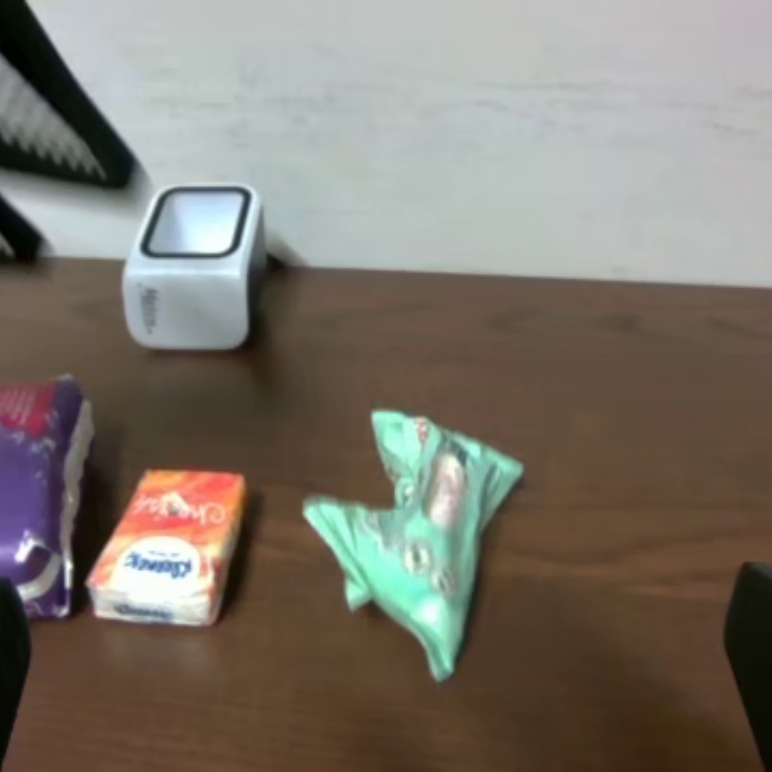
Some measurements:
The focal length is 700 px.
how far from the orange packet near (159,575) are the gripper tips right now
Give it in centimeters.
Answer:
Approximately 21.0 cm
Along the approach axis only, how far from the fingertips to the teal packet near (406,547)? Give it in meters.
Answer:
Approximately 0.154 m
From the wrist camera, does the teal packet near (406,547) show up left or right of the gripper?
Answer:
Right
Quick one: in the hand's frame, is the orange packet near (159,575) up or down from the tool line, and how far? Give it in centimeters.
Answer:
11.7 cm down
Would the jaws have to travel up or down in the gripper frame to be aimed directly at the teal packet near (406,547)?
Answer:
Down
